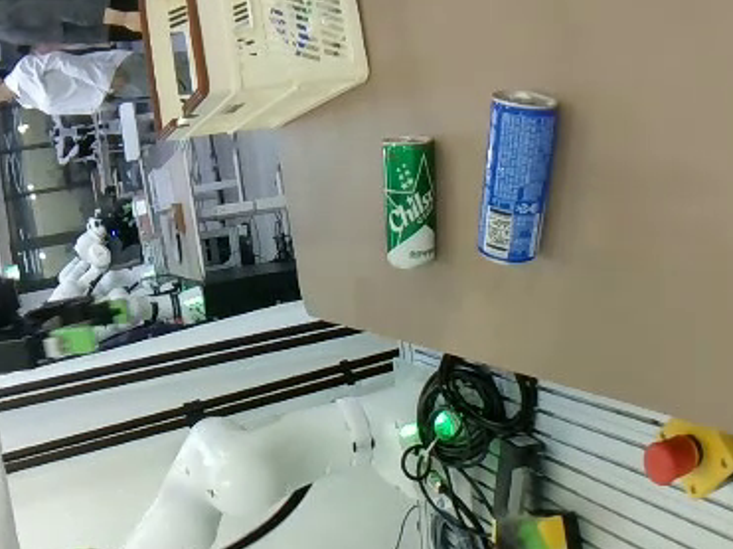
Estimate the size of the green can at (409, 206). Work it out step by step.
True span ≈ 13.5 cm
Edges: (408, 136), (411, 267)
Apparent span = √((411 - 408)² + (267 - 136)²) = 131 px
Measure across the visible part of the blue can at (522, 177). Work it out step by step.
True span ≈ 5.0 cm
Edges: (484, 174), (547, 180)
Apparent span = √((547 - 484)² + (180 - 174)²) = 63 px
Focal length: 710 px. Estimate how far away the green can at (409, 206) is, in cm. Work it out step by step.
Depth = focal length × true span / apparent span = 710 × 13.5 / 131 = 73.2 cm
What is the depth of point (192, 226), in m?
3.21
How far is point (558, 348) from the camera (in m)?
0.59
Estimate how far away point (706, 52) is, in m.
0.37
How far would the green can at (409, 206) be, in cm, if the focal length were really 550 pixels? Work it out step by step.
Depth = focal length × true span / apparent span = 550 × 13.5 / 131 = 56.7 cm
